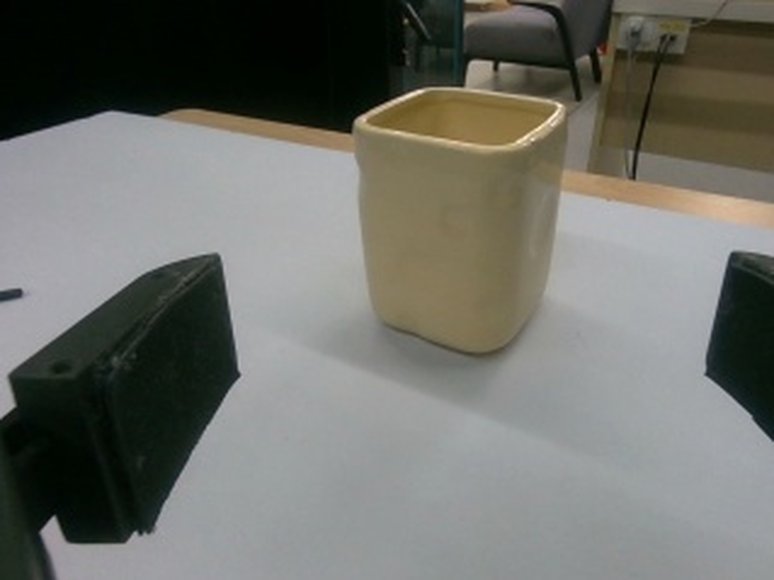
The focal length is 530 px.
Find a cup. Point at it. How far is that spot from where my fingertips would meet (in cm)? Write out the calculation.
Where the fingertips would meet: at (475, 321), depth ≈ 11.2 cm
Cup: at (462, 149), depth ≈ 20.8 cm
Ahead = object depth - fingertip depth = 20.8 - 11.2 = 9.6 cm
Right of the fingertips ≈ 0.2 cm
Down from the fingertips ≈ -6.2 cm
Distance = √(ahead² + right² + down²) = √(9.6² + 0.2² + (-6.2)²) = 11.4 cm
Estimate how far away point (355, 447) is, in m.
0.224
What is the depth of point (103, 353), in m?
0.063
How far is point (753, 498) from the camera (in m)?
0.199
